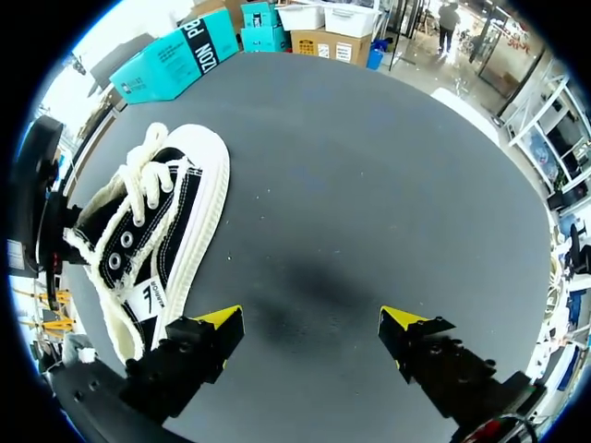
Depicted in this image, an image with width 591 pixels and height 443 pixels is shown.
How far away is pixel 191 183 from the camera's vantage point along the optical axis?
13.8cm

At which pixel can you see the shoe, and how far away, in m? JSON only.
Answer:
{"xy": [158, 232], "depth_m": 0.117}

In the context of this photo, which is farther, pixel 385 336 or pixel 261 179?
pixel 261 179

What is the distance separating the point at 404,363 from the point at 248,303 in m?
0.131

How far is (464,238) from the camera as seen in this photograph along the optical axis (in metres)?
0.164

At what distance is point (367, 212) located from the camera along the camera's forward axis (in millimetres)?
173

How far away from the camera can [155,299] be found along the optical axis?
0.384 ft

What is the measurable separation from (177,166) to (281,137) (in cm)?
11.7

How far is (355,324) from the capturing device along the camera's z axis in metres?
0.148

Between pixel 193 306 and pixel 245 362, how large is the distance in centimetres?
7.2

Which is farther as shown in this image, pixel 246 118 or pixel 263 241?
pixel 246 118

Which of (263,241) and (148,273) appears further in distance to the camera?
(263,241)

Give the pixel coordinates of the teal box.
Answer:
[176,60]

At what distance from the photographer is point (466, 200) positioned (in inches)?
6.89

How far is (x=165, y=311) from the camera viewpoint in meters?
0.129

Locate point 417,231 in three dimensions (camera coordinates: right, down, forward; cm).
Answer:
(10.7, -0.3, 16.7)

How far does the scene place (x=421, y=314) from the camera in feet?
0.483

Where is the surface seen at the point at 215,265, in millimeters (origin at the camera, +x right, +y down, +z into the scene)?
(-85, 28, 164)

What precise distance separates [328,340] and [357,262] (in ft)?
0.234
